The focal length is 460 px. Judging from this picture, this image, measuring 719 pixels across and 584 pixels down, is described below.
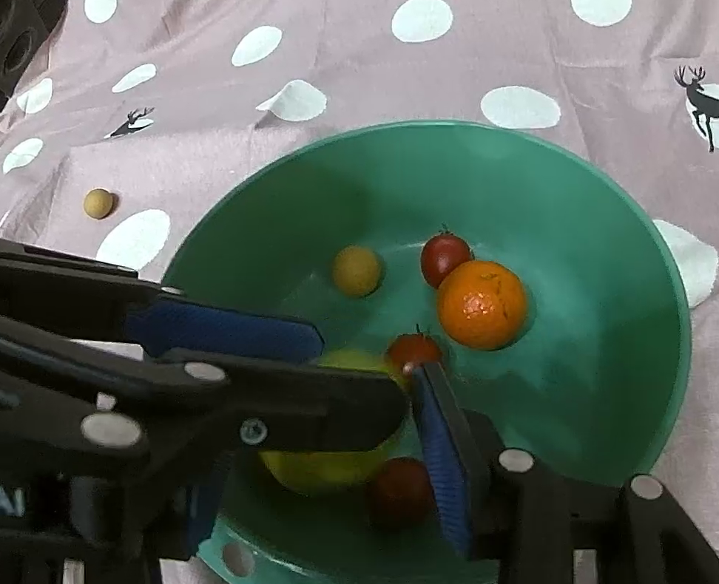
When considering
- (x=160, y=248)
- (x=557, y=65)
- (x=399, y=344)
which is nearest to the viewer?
(x=399, y=344)

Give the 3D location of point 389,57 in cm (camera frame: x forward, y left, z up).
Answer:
(41.8, -3.3, 23.8)

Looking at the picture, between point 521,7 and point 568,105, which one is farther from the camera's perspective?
point 521,7

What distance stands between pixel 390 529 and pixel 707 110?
1.344 ft

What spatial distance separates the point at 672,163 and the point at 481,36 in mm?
235

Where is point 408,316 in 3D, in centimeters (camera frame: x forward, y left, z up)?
(23.7, -2.6, -1.3)

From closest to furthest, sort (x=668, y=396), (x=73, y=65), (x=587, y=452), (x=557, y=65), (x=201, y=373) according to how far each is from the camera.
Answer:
1. (x=201, y=373)
2. (x=668, y=396)
3. (x=587, y=452)
4. (x=557, y=65)
5. (x=73, y=65)

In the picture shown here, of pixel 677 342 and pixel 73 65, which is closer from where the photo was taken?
pixel 677 342

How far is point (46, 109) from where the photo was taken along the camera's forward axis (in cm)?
53.5

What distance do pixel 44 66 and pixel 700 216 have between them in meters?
0.884

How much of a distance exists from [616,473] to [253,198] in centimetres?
19.4

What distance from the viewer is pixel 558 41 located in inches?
14.57

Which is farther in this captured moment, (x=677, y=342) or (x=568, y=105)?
(x=568, y=105)

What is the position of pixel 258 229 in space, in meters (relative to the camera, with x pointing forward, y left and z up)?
(0.221, 0.050, 0.031)

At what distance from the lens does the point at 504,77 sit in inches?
14.41

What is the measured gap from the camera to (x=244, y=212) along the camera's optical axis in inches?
8.33

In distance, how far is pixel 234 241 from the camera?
212mm

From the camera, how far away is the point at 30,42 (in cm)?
8.9

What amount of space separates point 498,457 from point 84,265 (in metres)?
0.122

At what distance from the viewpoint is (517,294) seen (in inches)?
7.79

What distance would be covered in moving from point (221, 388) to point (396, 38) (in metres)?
0.474

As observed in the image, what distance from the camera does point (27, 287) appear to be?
0.096 metres

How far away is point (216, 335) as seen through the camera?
0.407 ft
